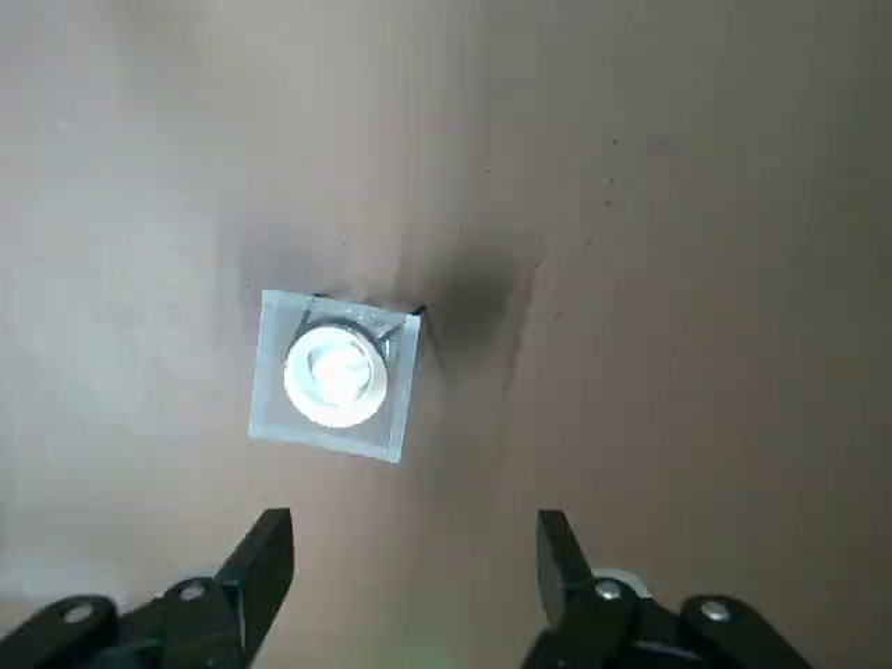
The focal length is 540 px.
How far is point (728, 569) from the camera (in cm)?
60.5
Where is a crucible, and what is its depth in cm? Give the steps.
Position in the image: (333, 374)
Endpoints: (296, 338), (372, 414)
Size in pixels = √((372 - 296)² + (414 - 338)²) = 107 px
Physical size ≈ 8.6 cm
Depth = focal length × physical size / size in pixels = 540 × 8.6 / 107 = 43.4 cm
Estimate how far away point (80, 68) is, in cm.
51.2
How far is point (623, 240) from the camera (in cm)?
52.6
